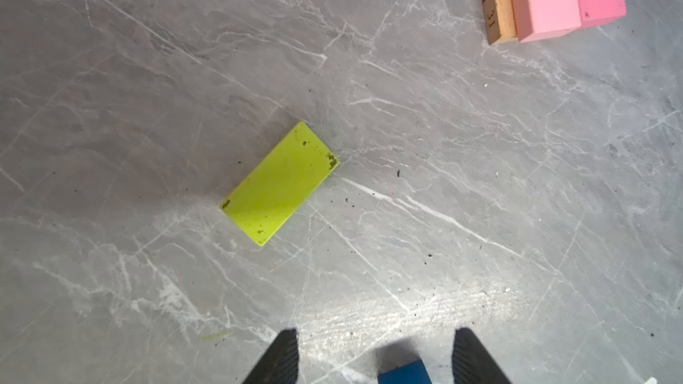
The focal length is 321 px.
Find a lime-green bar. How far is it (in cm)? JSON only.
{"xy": [280, 181], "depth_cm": 16.9}
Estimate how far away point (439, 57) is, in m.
0.20
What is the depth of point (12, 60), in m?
0.16
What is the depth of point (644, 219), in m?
0.22
